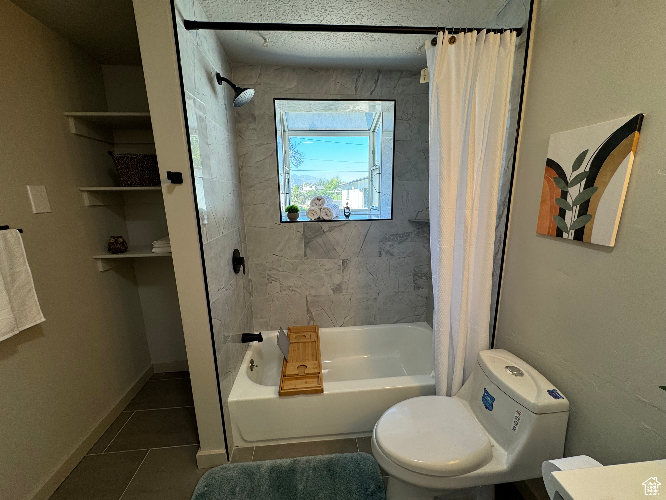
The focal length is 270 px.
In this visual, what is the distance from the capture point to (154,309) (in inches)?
82.7

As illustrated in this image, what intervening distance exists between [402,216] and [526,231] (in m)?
1.02

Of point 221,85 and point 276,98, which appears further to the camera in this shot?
point 276,98

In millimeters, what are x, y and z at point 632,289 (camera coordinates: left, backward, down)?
(-926, -822, 122)

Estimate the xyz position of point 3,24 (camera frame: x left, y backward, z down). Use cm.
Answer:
(142, -114, -97)

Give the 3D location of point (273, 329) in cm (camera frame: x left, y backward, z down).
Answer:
(51, -230, 68)

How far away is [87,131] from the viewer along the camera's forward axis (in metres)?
1.58

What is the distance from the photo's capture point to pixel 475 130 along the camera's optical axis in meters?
1.20

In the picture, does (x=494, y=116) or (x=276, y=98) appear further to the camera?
(x=276, y=98)

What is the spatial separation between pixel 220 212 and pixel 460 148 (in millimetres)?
1275

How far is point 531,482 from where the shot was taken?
1236 millimetres

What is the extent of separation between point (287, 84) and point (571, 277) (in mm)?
2026

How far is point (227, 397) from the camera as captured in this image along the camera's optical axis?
4.89ft

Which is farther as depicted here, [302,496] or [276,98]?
[276,98]

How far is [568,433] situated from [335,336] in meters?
1.53

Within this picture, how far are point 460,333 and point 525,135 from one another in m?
1.00

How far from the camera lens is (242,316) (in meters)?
1.90

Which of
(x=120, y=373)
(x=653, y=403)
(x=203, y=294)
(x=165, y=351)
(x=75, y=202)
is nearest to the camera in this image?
(x=653, y=403)

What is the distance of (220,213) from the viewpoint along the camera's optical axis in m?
1.49

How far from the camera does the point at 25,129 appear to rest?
1.24 metres

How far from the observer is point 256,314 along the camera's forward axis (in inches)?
89.0

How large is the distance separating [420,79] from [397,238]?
1.21m

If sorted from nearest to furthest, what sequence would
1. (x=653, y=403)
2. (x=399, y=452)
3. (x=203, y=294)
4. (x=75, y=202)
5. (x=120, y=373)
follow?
(x=653, y=403) < (x=399, y=452) < (x=203, y=294) < (x=75, y=202) < (x=120, y=373)
